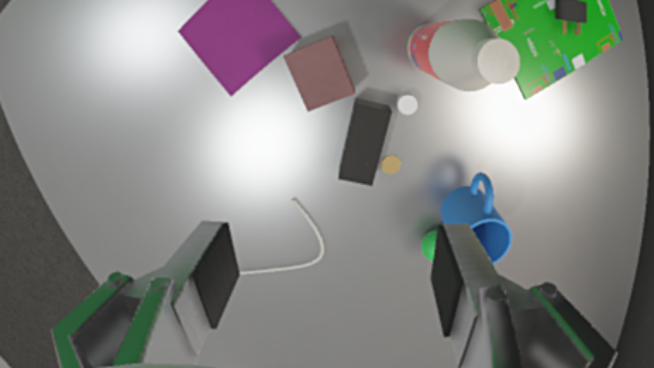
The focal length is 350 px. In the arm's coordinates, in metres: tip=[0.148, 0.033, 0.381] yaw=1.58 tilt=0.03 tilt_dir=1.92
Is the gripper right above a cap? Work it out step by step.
Cap: at (406, 103)
Going straight down, the gripper lands at: (345, 95)
Gap right in the picture ≈ 0.069 m
Gap up in the picture ≈ -0.008 m
Picture right, in the arm's axes = (cos(yaw), sin(yaw)) = (cos(1.58), sin(1.58)) = (-0.009, 1.000)
Picture up, in the arm's axes = (-sin(yaw), cos(yaw)) = (-1.000, -0.009)
Move = gap right · picture right + gap up · picture up = 0.069 · (-0.009, 1.000) + (-0.008) · (-1.000, -0.009) = (0.007, 0.069) m
Goal = tip + move = (0.148, 0.033) + (0.007, 0.069) = (0.155, 0.102) m
Length of the move = √(0.007² + 0.069²) = 0.069 m
Lined up (within 0.02 m)? 0.069 ≥ 0.02, so no
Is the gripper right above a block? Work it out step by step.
Block: at (320, 74)
Going straight down, the gripper lands at: (345, 95)
Gap right in the picture ≈ -0.025 m
Gap up in the picture ≈ 0.029 m
Picture right, in the arm's axes = (cos(yaw), sin(yaw)) = (cos(1.58), sin(1.58)) = (-0.009, 1.000)
Picture up, in the arm's axes = (-sin(yaw), cos(yaw)) = (-1.000, -0.009)
Move = gap right · picture right + gap up · picture up = -0.025 · (-0.009, 1.000) + 0.029 · (-1.000, -0.009) = (-0.029, -0.025) m
Goal = tip + move = (0.148, 0.033) + (-0.029, -0.025) = (0.119, 0.008) m
Length of the move = √((-0.029)² + (-0.025)²) = 0.038 m
Lined up (within 0.02 m)? 0.038 ≥ 0.02, so no
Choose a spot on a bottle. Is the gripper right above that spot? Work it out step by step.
Bottle: at (460, 57)
Going straight down, the gripper lands at: (345, 95)
Gap right in the picture ≈ 0.084 m
Gap up in the picture ≈ 0.055 m
Picture right, in the arm's axes = (cos(yaw), sin(yaw)) = (cos(1.58), sin(1.58)) = (-0.009, 1.000)
Picture up, in the arm's axes = (-sin(yaw), cos(yaw)) = (-1.000, -0.009)
Move = gap right · picture right + gap up · picture up = 0.084 · (-0.009, 1.000) + 0.055 · (-1.000, -0.009) = (-0.056, 0.084) m
Goal = tip + move = (0.148, 0.033) + (-0.056, 0.084) = (0.092, 0.117) m
Length of the move = √((-0.056)² + 0.084²) = 0.101 m
Lined up (within 0.02 m)? 0.101 ≥ 0.02, so no
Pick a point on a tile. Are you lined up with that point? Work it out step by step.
Tile: at (238, 33)
Going straight down, the gripper lands at: (345, 95)
Gap right in the picture ≈ -0.121 m
Gap up in the picture ≈ 0.080 m
Picture right, in the arm's axes = (cos(yaw), sin(yaw)) = (cos(1.58), sin(1.58)) = (-0.009, 1.000)
Picture up, in the arm's axes = (-sin(yaw), cos(yaw)) = (-1.000, -0.009)
Move = gap right · picture right + gap up · picture up = -0.121 · (-0.009, 1.000) + 0.080 · (-1.000, -0.009) = (-0.079, -0.122) m
Goal = tip + move = (0.148, 0.033) + (-0.079, -0.122) = (0.069, -0.089) m
Length of the move = √((-0.079)² + (-0.122)²) = 0.145 m
Lined up (within 0.02 m)? 0.145 ≥ 0.02, so no
